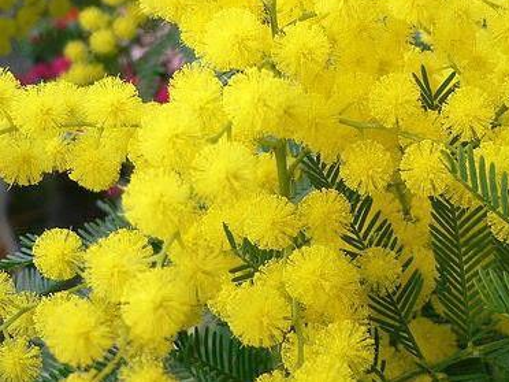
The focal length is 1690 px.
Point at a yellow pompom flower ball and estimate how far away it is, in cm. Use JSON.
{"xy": [75, 329], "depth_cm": 30.4}
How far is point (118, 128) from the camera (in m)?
0.338
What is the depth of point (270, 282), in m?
0.317
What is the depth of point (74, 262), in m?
0.338
